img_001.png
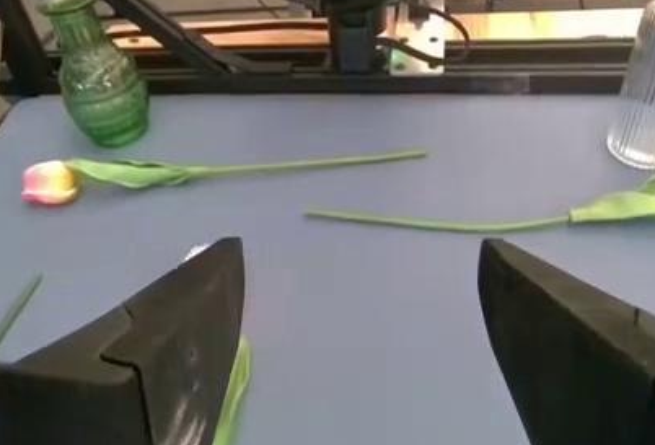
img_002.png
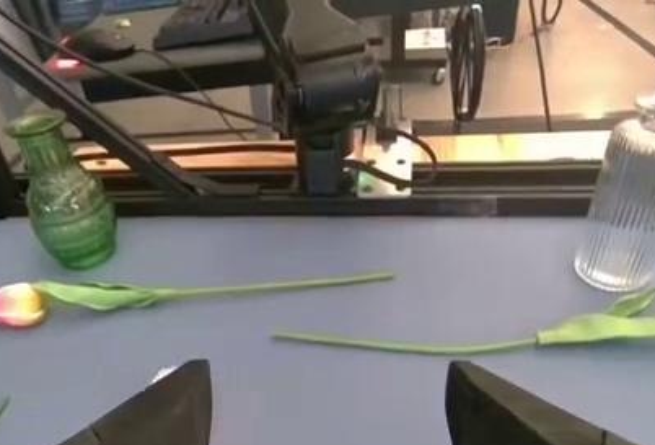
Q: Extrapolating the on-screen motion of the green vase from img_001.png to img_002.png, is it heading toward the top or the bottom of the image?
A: the bottom
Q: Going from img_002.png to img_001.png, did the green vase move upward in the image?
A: yes
